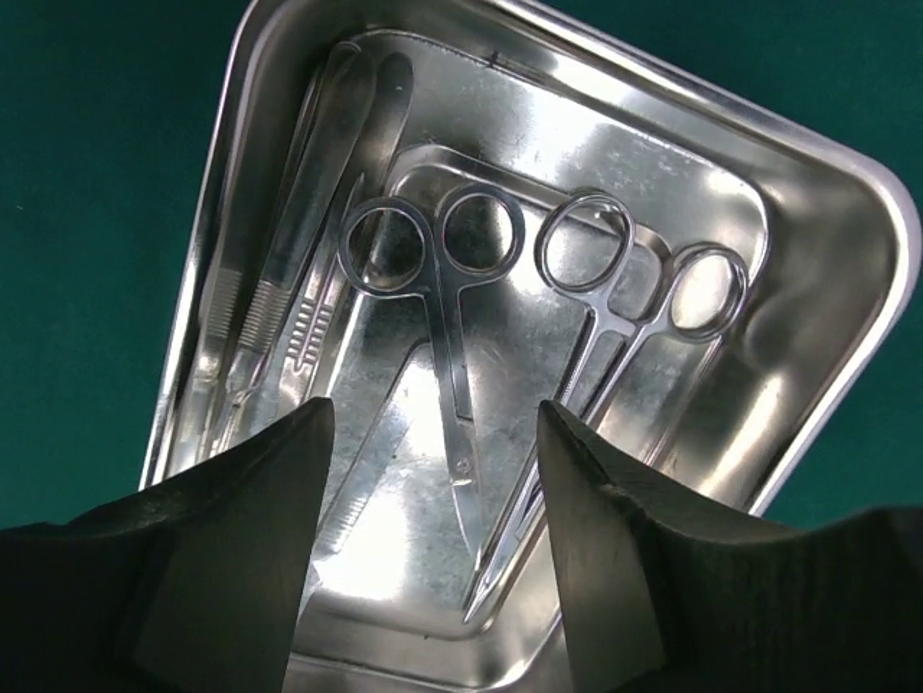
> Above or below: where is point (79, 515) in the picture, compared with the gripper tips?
In the picture, point (79, 515) is below the gripper tips.
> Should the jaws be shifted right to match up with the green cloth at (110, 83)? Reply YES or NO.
NO.
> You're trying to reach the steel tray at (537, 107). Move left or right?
Right!
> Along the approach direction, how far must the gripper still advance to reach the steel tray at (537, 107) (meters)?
0.063 meters or so.
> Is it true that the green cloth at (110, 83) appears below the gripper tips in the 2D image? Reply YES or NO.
NO.
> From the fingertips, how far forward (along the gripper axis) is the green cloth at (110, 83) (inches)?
Close to 2.3 inches.
